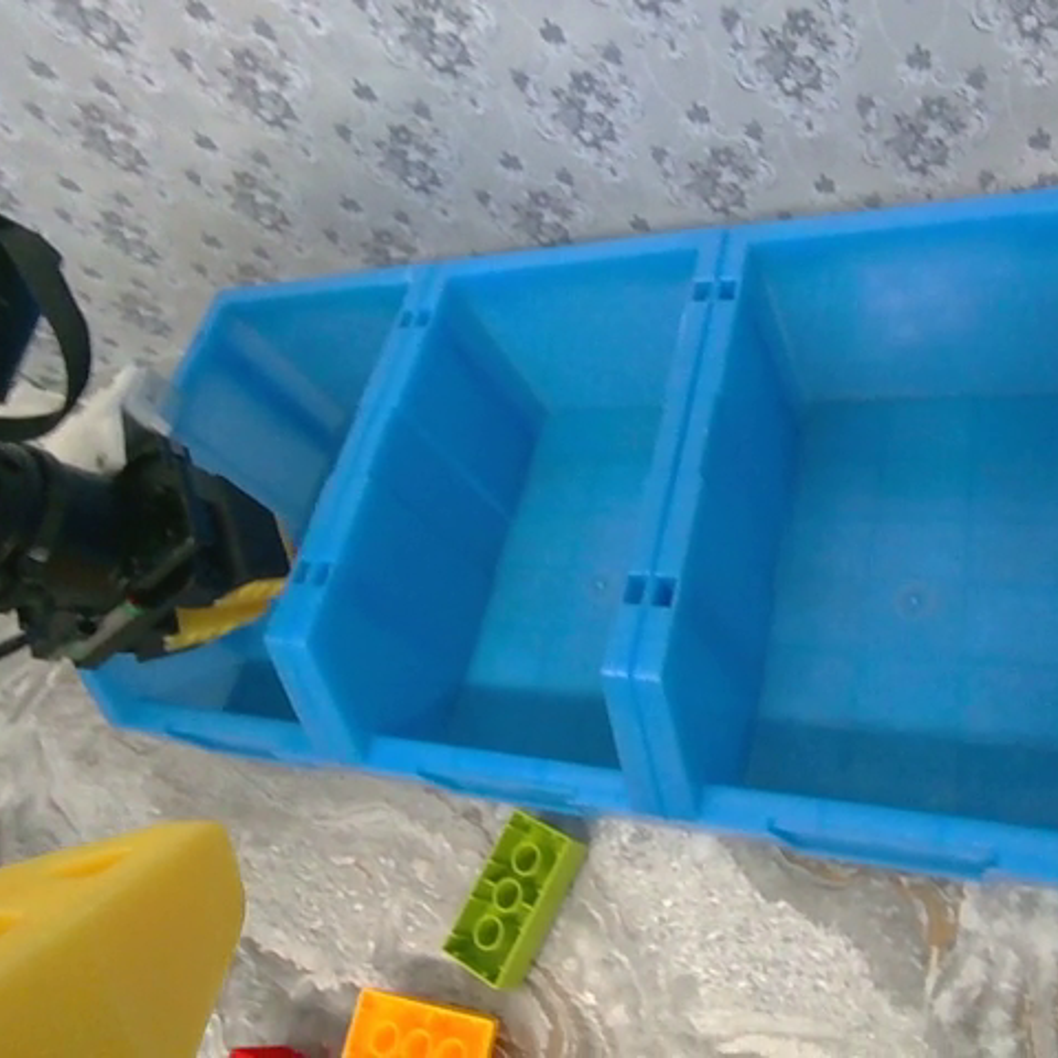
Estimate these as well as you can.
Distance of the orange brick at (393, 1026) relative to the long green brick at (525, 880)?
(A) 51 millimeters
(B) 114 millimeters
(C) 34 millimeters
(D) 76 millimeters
(D) 76 millimeters
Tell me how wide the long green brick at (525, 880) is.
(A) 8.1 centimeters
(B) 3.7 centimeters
(B) 3.7 centimeters
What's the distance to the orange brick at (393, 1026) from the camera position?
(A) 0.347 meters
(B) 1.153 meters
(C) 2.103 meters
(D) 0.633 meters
(A) 0.347 meters
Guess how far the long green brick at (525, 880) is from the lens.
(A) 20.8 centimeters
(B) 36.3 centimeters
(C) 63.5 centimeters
(B) 36.3 centimeters
